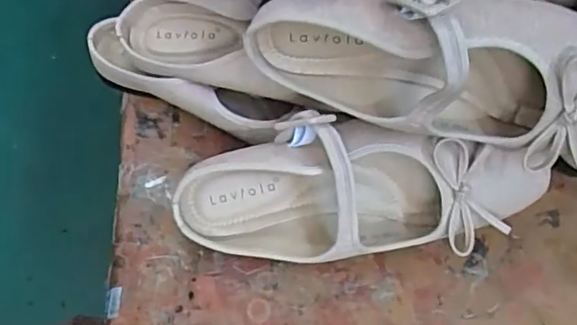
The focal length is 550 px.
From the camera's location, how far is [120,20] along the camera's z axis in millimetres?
397

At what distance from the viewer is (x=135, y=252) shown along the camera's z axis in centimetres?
38.2

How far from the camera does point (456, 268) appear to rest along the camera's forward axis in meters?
0.378

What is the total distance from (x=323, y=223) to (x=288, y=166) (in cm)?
6.0

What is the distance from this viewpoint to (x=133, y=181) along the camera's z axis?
406 mm

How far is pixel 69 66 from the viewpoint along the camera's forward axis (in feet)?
4.426

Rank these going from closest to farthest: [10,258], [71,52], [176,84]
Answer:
[176,84] < [10,258] < [71,52]

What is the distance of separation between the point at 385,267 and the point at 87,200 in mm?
939

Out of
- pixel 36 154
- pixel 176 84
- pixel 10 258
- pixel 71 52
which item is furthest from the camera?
pixel 71 52

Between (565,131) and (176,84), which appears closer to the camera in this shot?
(565,131)

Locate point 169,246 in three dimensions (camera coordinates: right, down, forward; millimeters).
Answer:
(-82, 59, 383)

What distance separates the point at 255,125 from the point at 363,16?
0.120 metres

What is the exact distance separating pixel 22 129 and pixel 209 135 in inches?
39.82

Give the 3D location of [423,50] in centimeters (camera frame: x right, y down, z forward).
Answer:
(7.3, -6.1, 30.0)

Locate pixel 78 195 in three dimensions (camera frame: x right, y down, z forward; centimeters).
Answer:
(-44.8, 7.1, 117.5)

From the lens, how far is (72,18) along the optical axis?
137.8cm

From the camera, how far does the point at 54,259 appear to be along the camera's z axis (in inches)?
43.65

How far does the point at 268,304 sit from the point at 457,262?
0.434 feet

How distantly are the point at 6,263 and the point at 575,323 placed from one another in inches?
40.79

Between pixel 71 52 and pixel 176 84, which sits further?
pixel 71 52

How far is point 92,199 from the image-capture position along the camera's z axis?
1.176 m

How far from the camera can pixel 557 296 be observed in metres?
0.365

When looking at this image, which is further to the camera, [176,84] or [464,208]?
[176,84]
